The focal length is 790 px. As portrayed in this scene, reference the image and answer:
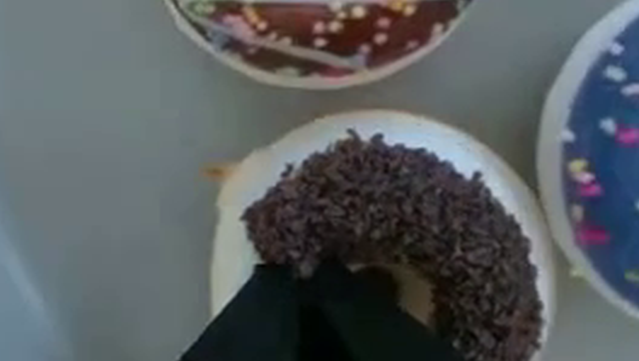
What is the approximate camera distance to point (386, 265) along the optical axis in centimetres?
10.6

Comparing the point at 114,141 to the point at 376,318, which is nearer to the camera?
the point at 376,318

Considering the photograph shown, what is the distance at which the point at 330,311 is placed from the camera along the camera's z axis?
8.7cm

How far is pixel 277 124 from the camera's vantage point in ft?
0.42

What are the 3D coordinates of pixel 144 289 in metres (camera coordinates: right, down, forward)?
(-0.030, 0.018, 0.129)

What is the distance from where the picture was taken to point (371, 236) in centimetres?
10.5

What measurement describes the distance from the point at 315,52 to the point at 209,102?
25mm

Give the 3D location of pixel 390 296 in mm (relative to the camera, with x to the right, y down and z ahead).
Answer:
(9, 15, 105)

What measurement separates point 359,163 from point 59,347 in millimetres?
59

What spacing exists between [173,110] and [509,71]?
0.174ft

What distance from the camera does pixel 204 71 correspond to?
0.12 m

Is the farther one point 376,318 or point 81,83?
point 81,83

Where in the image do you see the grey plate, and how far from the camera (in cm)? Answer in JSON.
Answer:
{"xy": [8, 158], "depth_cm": 12.3}

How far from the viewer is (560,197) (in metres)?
0.11

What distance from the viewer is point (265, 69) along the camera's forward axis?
0.11m

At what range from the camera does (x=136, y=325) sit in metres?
0.13

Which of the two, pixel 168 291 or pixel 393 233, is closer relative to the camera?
pixel 393 233

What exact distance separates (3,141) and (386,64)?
0.06m

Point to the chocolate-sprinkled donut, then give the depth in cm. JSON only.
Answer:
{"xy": [398, 236], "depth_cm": 10.5}
